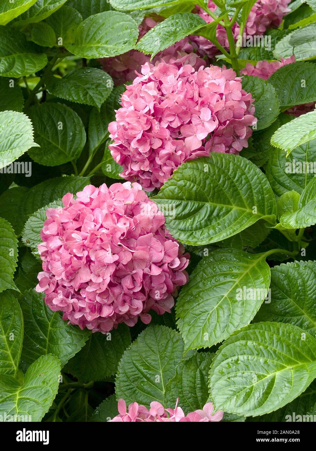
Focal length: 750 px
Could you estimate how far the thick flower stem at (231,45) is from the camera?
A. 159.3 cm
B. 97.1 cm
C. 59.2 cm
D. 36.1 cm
B
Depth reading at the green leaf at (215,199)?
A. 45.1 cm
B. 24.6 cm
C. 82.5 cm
C
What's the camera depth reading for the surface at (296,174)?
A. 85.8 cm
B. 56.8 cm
A
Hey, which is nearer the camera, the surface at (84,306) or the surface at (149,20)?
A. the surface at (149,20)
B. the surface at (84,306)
B
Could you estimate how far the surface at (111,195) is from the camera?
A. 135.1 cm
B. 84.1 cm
B
